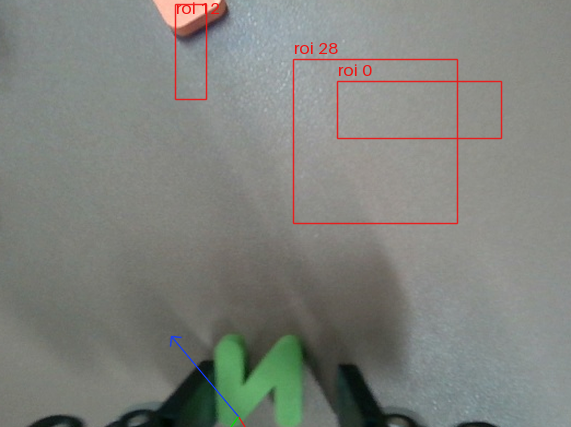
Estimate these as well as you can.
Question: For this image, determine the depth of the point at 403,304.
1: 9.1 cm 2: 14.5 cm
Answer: 2

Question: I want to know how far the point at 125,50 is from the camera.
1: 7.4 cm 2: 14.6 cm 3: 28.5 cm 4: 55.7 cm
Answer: 2

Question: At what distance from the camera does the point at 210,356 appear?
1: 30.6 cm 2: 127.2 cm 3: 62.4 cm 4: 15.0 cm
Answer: 4

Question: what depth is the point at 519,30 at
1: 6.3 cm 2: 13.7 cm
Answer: 2

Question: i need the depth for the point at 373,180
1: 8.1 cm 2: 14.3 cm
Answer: 2

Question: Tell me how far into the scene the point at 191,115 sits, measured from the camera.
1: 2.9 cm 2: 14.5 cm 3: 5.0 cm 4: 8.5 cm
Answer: 2

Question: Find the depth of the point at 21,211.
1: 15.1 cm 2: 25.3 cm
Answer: 1

